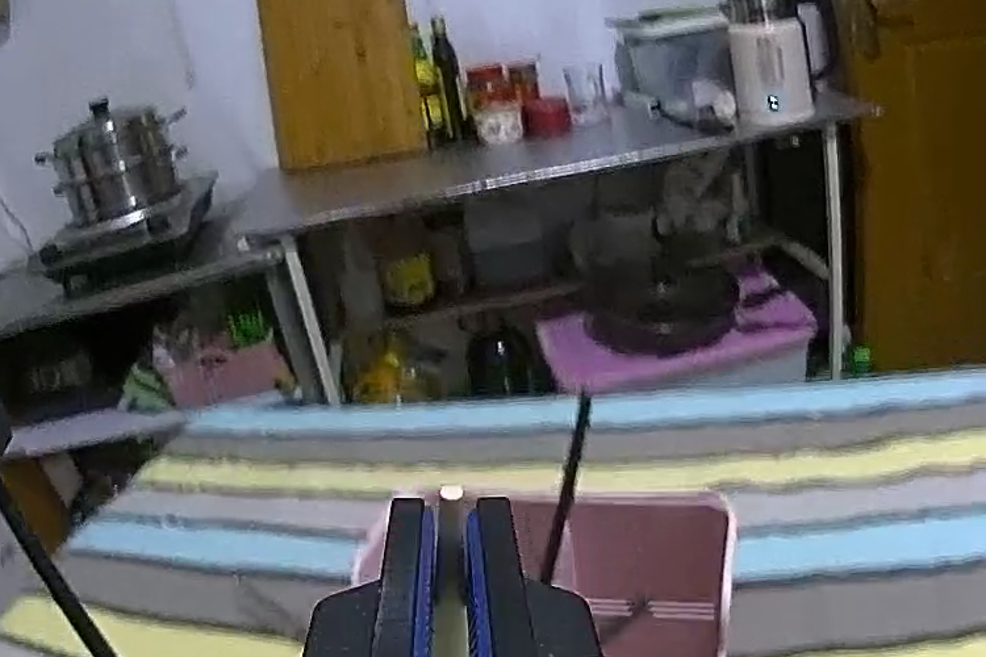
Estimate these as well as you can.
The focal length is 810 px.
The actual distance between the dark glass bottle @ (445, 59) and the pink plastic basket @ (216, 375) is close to 80.0cm.
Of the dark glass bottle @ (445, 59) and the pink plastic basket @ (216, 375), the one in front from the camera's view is the pink plastic basket.
